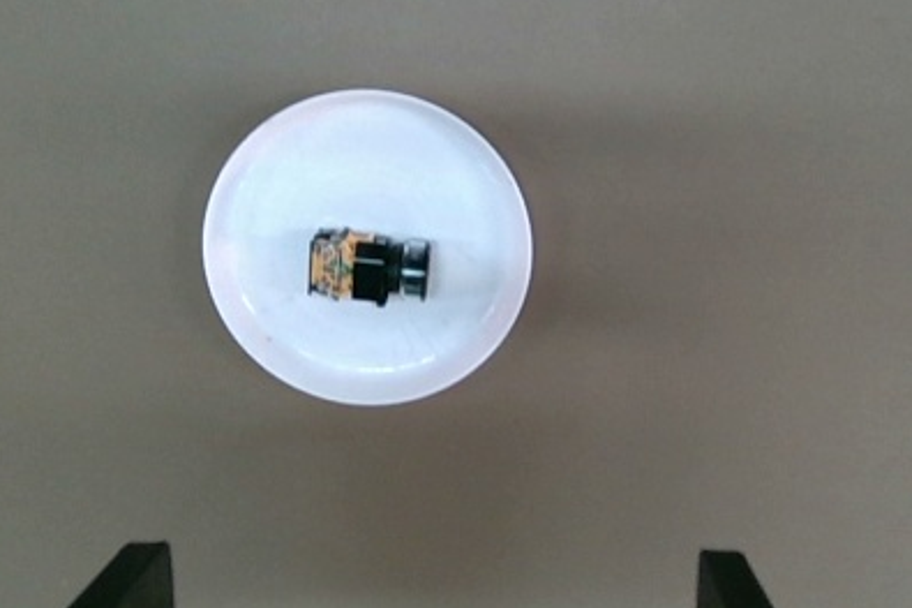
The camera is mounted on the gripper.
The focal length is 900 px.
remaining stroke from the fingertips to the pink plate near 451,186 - 0.356 meters
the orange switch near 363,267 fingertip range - 0.338 meters
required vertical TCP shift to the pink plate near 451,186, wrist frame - 0.053 meters up
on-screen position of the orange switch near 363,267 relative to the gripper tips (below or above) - above
